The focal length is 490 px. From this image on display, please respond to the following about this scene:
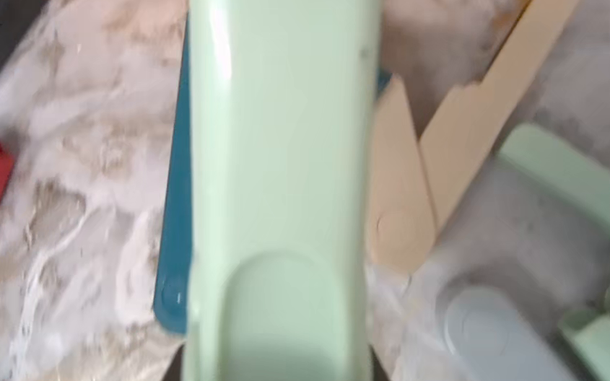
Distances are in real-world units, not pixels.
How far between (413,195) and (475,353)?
0.058 m

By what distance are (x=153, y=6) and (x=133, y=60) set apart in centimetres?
3.2

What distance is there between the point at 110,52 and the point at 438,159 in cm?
18.6

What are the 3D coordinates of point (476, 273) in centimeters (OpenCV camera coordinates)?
(7.4, 3.1, 22.8)

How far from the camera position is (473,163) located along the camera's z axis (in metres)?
0.208

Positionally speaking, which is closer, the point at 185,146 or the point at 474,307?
the point at 474,307

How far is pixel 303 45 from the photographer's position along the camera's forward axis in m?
0.053

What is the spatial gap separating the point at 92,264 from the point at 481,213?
0.195m

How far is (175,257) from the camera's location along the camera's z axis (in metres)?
0.219

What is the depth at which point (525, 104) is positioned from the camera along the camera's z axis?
0.227 m

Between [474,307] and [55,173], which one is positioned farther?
[55,173]

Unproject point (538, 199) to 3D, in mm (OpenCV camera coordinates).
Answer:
(102, 1, 225)

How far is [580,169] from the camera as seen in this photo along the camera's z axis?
0.202 meters

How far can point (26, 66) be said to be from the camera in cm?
27.1

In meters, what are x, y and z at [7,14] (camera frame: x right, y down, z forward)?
(-0.169, -0.093, 0.252)

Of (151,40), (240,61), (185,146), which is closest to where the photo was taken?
(240,61)

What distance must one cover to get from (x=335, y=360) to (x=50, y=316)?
0.789 ft

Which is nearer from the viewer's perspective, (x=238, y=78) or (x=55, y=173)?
(x=238, y=78)

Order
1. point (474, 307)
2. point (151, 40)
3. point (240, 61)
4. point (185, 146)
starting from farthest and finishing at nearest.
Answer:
point (151, 40) → point (185, 146) → point (474, 307) → point (240, 61)

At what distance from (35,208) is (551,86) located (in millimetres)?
271

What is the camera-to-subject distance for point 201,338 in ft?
0.215

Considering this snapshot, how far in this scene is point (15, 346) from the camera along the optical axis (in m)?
0.263

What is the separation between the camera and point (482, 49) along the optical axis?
23.1 cm
